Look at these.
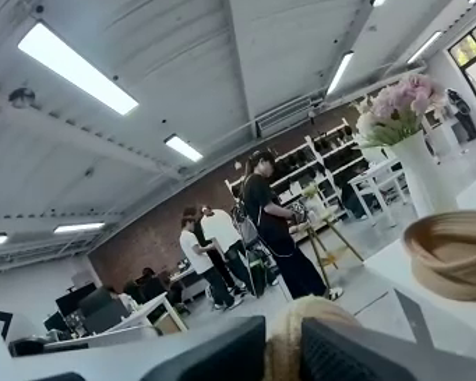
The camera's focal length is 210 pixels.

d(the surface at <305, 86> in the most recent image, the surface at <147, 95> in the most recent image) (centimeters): 305
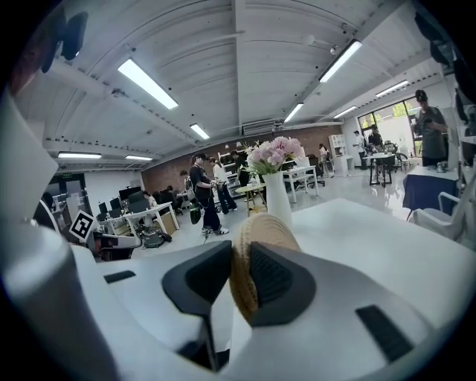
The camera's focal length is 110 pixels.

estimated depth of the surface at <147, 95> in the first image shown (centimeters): 248
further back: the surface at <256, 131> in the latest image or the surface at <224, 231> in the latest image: surface at <256, 131> in the latest image
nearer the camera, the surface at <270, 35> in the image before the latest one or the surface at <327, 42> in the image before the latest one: surface at <270, 35> in the image before the latest one
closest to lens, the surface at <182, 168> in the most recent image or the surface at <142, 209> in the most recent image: surface at <142, 209> in the most recent image
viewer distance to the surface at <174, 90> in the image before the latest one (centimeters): 263
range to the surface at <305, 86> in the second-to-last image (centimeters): 403
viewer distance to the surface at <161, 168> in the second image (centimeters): 469
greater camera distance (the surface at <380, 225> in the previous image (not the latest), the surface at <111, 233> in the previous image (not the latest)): surface at <111, 233> in the previous image (not the latest)
